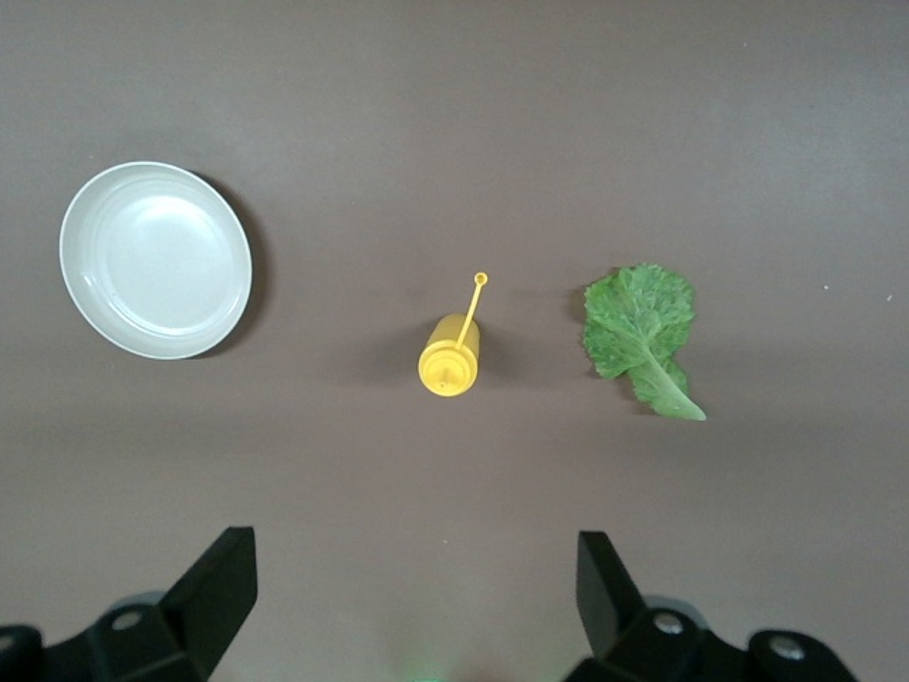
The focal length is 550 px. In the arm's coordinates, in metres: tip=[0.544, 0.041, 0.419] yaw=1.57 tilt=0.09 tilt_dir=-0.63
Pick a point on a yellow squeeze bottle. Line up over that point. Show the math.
Yellow squeeze bottle: pixel (449, 358)
Going straight down, the gripper lands at: (458, 355)
Error right in the picture ≈ -0.007 m
Error up in the picture ≈ -0.002 m
Picture right, in the arm's axes = (cos(yaw), sin(yaw)) = (cos(1.57), sin(1.57)) = (0.001, 1.000)
Picture up, in the arm's axes = (-sin(yaw), cos(yaw)) = (-1.000, 0.001)
Move = error right · picture right + error up · picture up = -0.007 · (0.001, 1.000) + (-0.002) · (-1.000, 0.001) = (0.002, -0.007) m
Goal = tip + move = (0.544, 0.041) + (0.002, -0.007) = (0.546, 0.034) m
Length of the move = √(0.002² + (-0.007)²) = 0.007 m
Already lined up (within 0.02 m)? 0.007 < 0.02, so yes
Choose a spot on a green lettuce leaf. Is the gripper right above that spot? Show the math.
Green lettuce leaf: pixel (639, 306)
Going straight down, the gripper lands at: (458, 355)
Error right in the picture ≈ 0.176 m
Error up in the picture ≈ 0.022 m
Picture right, in the arm's axes = (cos(yaw), sin(yaw)) = (cos(1.57), sin(1.57)) = (0.001, 1.000)
Picture up, in the arm's axes = (-sin(yaw), cos(yaw)) = (-1.000, 0.001)
Move = error right · picture right + error up · picture up = 0.176 · (0.001, 1.000) + 0.022 · (-1.000, 0.001) = (-0.022, 0.176) m
Goal = tip + move = (0.544, 0.041) + (-0.022, 0.176) = (0.522, 0.217) m
Length of the move = √((-0.022)² + 0.176²) = 0.177 m
Lined up (within 0.02 m)? 0.177 ≥ 0.02, so no
